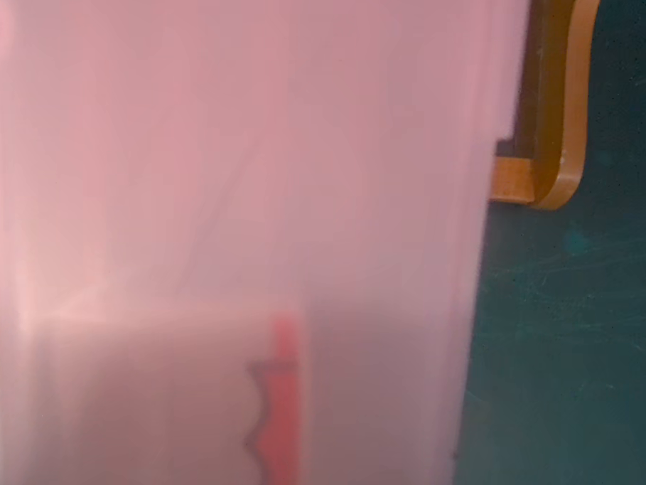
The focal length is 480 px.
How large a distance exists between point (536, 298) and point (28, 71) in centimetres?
28.6

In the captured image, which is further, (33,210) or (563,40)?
(563,40)

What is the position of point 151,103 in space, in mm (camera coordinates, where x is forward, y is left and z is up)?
(66, 25, 19)

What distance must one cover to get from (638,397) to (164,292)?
0.305 m

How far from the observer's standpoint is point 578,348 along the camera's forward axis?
0.300 metres

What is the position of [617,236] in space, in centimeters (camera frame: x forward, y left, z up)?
(31.1, -15.0, 0.1)

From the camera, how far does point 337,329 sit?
7.7 centimetres

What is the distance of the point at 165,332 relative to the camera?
6.9 centimetres

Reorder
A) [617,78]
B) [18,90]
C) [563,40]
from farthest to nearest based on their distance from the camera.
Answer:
[617,78], [563,40], [18,90]

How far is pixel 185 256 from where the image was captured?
6.9 centimetres

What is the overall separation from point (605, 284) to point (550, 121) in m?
0.092

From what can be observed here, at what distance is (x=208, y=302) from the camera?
2.78 inches

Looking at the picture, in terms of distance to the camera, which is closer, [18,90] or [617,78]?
[18,90]

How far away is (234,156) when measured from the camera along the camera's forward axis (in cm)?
7.0

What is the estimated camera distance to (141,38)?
65 millimetres

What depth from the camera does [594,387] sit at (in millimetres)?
299

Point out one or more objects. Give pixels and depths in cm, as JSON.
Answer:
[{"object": "held case", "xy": [223, 224], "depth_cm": 7.0}]
